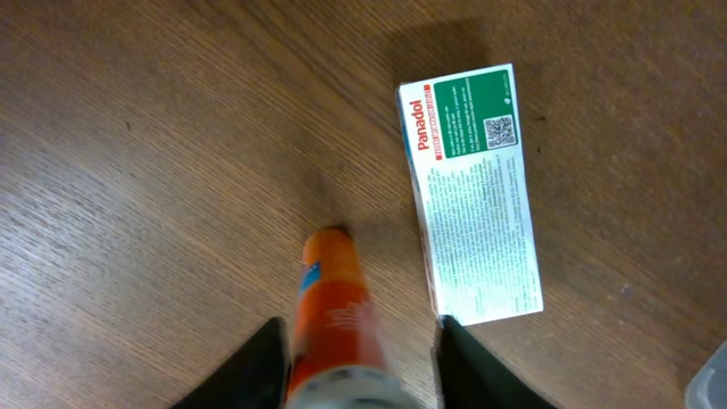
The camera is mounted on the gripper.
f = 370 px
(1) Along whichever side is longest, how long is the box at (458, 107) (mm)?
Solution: Roughly 119 millimeters at its longest.
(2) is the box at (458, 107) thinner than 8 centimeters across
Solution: Yes.
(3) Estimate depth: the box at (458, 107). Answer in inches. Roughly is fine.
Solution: I'd say 6 inches.
